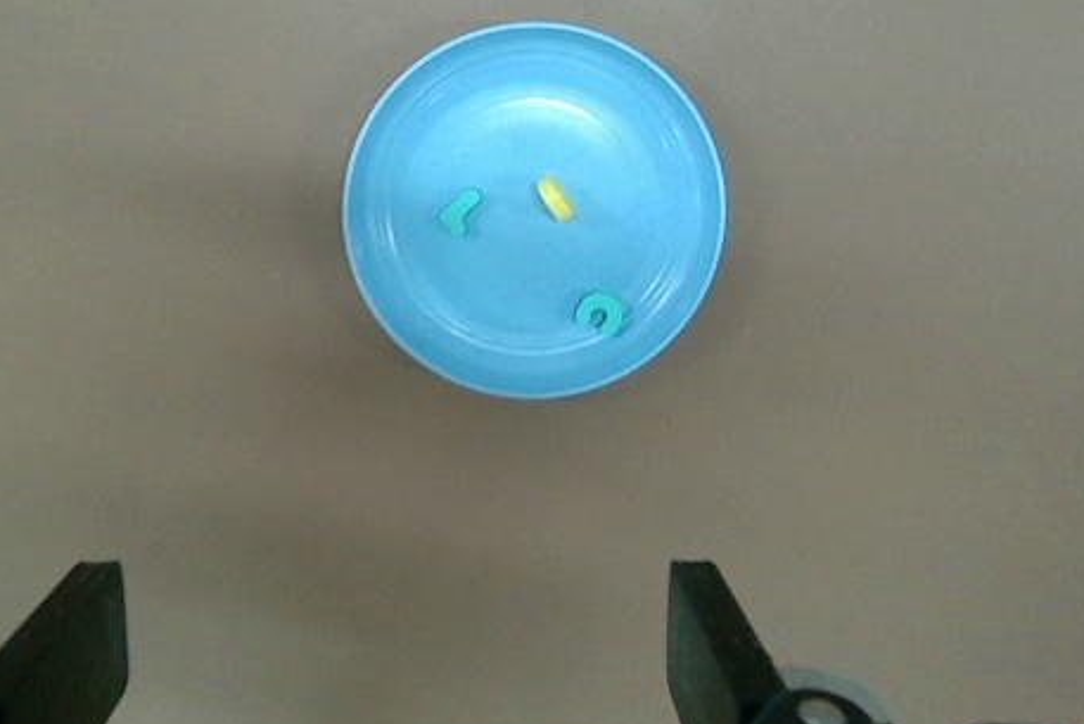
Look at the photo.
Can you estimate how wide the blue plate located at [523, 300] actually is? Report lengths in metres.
0.197 meters
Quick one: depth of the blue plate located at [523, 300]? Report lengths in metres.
0.506 meters
